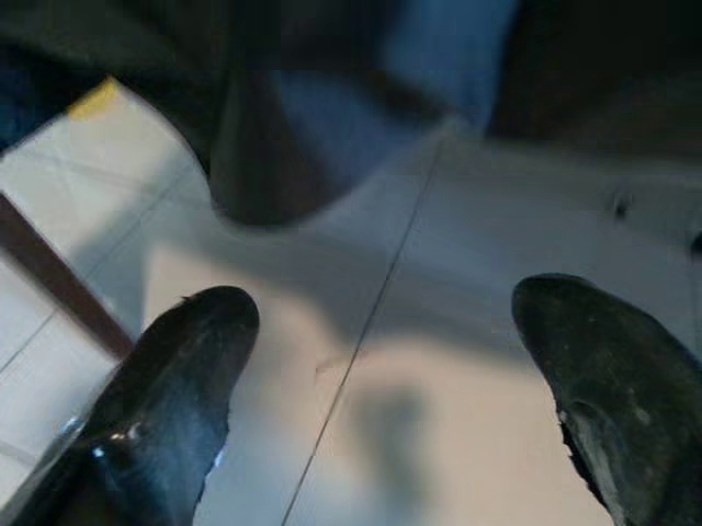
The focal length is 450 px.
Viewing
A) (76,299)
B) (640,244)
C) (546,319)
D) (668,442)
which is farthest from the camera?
(640,244)

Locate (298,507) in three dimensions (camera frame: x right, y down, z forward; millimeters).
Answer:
(-75, 349, 605)

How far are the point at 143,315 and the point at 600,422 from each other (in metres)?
0.834

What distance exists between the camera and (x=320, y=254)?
904 millimetres

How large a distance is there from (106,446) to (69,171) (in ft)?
3.892

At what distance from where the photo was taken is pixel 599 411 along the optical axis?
0.236 feet

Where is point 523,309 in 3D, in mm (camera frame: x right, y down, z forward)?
(38, 12, 98)

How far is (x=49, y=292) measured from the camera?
55.4 cm

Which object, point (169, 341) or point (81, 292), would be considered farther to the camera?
point (81, 292)

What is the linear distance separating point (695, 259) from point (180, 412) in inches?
42.10

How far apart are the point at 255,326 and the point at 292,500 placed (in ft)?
1.994

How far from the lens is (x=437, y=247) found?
2.977 feet

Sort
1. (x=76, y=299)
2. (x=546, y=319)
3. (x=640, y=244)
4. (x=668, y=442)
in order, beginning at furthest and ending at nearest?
(x=640, y=244)
(x=76, y=299)
(x=546, y=319)
(x=668, y=442)

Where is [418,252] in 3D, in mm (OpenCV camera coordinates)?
(134, -6, 903)

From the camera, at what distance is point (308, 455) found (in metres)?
0.656

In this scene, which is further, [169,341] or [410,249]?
[410,249]

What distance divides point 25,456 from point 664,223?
1.215m

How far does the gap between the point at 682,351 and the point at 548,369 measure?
27 mm

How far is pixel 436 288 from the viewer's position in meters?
0.858

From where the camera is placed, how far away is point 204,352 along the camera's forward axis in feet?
0.245

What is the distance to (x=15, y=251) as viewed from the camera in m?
0.488

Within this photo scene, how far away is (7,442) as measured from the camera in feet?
2.132
